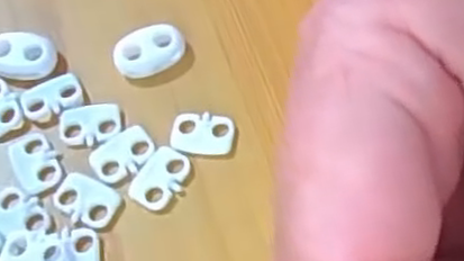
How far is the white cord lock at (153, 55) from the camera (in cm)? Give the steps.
Opposite edges: (114, 64), (184, 38)
Actual size ~ 2.4 cm
Apparent size = sqrt((184 - 114)**2 + (64 - 38)**2) = 75 px
Focal length ~ 780 px
Depth = focal length * actual size / apparent size = 780 * 2.4 / 75 = 25.0 cm
